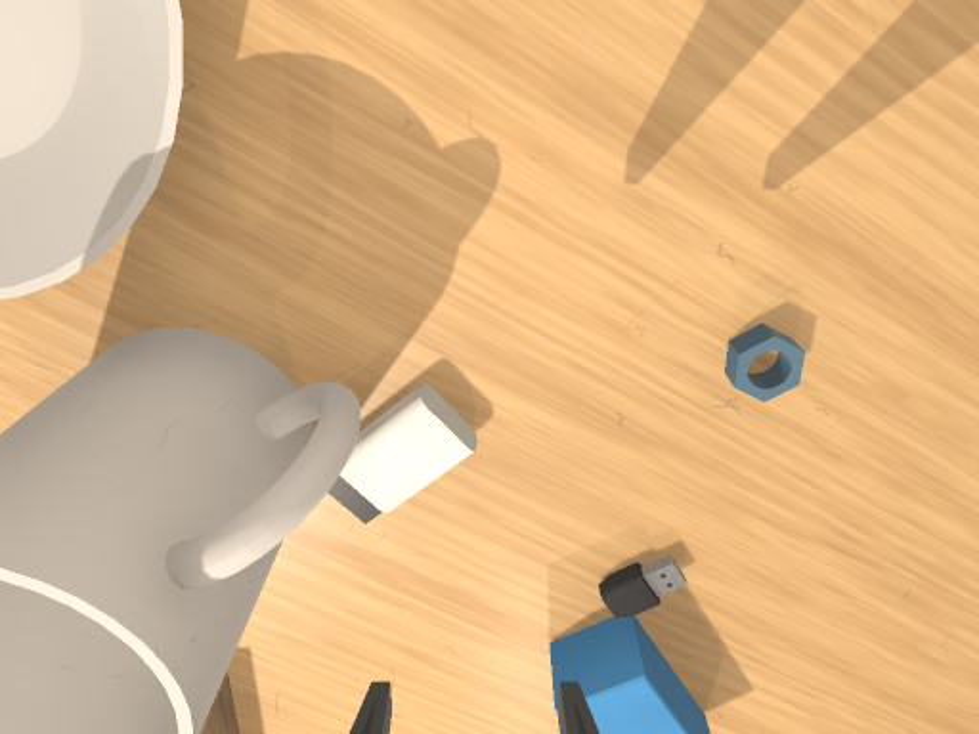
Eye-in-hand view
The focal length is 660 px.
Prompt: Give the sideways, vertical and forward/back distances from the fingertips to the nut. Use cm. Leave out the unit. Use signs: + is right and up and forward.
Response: [9.2, 1.8, 9.7]

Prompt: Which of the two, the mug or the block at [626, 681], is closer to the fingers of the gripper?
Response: mug

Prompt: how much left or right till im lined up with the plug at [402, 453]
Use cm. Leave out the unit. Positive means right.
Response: -2.4

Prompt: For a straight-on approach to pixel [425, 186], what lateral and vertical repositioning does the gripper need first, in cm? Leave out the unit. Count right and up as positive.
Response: [-1.4, 7.3]

